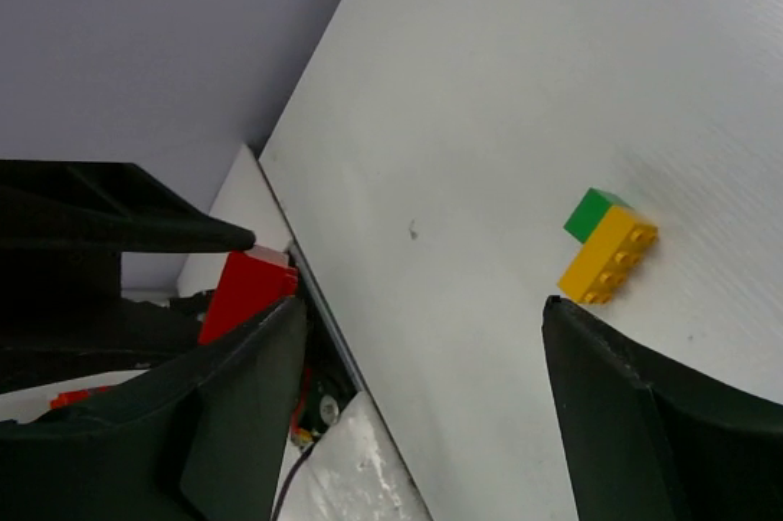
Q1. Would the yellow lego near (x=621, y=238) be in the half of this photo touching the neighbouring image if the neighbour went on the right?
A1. yes

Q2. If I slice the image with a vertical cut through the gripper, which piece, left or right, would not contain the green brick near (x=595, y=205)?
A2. left

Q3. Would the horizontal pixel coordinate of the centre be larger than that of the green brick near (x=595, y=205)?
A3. no

